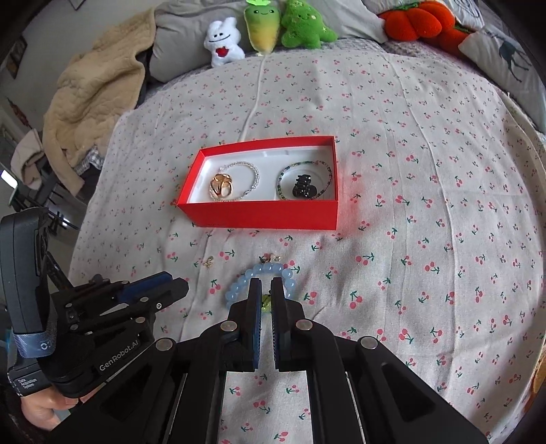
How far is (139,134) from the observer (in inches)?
19.92

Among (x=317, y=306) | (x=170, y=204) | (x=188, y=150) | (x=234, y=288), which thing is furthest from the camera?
(x=188, y=150)

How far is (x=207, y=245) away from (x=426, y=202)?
0.279 m

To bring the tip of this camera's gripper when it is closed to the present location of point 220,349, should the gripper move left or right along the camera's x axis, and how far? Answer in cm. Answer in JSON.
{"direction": "left", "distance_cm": 1.7}

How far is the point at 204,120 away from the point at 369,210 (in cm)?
37.6

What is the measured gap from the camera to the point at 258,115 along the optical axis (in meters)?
0.343

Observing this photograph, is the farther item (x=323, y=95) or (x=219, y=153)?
(x=323, y=95)

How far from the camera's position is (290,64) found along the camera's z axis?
0.356m

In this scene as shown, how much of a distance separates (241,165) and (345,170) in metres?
0.135

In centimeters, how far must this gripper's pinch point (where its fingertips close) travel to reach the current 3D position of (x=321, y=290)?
9.2

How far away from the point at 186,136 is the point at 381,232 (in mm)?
397

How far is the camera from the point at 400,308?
165mm

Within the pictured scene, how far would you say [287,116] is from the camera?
1.026 feet

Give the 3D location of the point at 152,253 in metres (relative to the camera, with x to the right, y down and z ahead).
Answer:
(-0.171, 0.033, 0.280)

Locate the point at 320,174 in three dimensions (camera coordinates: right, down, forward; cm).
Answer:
(5.8, -6.2, 21.9)

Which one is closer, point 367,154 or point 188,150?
point 367,154

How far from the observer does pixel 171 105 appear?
17.96 inches

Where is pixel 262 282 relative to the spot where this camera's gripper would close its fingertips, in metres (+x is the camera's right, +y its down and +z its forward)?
(-0.007, 0.019, 0.096)

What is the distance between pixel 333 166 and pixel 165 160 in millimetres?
342

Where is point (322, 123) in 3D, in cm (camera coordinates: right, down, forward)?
(8.5, -16.5, 28.6)

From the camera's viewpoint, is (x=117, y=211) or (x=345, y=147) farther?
(x=117, y=211)

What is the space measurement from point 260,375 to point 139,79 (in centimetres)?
105.6

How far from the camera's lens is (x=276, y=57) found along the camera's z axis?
37.9 cm

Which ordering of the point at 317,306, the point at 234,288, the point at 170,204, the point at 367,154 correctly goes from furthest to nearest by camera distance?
the point at 170,204 > the point at 367,154 > the point at 234,288 > the point at 317,306

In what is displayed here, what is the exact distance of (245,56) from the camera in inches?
19.64

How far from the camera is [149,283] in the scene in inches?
6.37

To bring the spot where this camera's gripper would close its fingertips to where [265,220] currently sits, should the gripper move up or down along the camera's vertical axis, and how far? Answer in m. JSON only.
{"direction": "up", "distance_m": 0.048}
